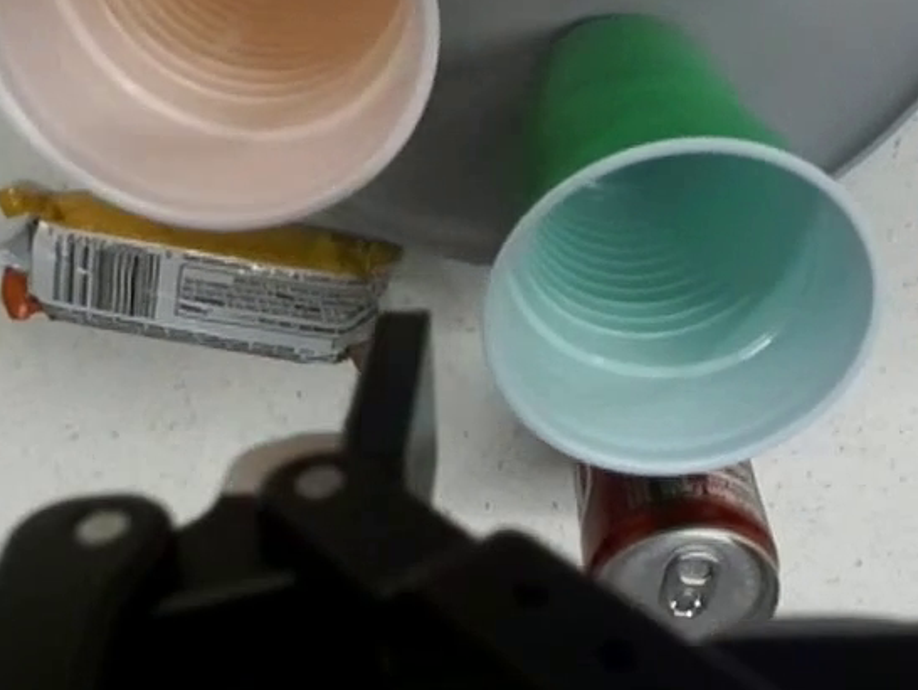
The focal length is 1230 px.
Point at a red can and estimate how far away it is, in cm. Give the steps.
Position in the image: (676, 529)
Edges: (583, 550), (776, 548)
Size in the image = sqrt((776 - 583)^2 + (550 - 548)^2) = 193 px
True size ≈ 5.4 cm
Depth = focal length * true size / size in the image = 1230 * 5.4 / 193 = 34.4 cm
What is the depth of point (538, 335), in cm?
31.2
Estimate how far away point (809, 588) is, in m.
0.500
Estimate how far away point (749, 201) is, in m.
0.337
